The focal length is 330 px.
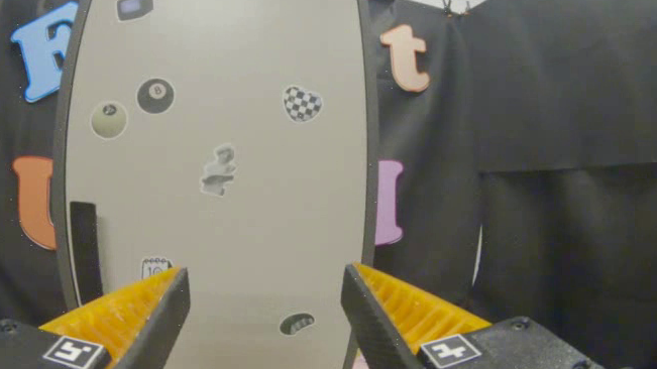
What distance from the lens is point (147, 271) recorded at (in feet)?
1.029

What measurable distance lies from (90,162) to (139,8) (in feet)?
0.743

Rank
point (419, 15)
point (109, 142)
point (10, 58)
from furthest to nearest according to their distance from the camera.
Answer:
point (419, 15), point (10, 58), point (109, 142)

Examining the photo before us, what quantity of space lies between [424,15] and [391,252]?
1.017 m

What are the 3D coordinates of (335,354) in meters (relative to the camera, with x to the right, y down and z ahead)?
(0.026, 0.275, 0.398)

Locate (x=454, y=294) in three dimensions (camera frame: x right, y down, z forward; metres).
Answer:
(0.486, 0.475, 1.075)

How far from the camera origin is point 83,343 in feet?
0.197

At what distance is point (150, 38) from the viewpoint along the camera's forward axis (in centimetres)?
29.8

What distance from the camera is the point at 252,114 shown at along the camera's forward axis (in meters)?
0.347

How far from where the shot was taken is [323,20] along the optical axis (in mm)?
368

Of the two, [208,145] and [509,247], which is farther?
[509,247]

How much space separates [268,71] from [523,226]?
33.52 inches

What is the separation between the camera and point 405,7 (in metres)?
1.056

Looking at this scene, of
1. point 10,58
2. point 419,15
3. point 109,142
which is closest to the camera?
point 109,142

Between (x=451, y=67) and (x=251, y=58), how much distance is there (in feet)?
3.057

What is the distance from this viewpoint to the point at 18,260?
63.9 centimetres

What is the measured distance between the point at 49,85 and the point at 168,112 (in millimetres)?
774

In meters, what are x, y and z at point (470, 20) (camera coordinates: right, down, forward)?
(0.517, -0.587, 0.880)

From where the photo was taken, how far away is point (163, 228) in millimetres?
320

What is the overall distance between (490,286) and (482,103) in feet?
2.193

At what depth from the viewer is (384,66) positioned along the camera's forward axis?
1.066 metres

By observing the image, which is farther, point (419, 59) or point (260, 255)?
point (419, 59)
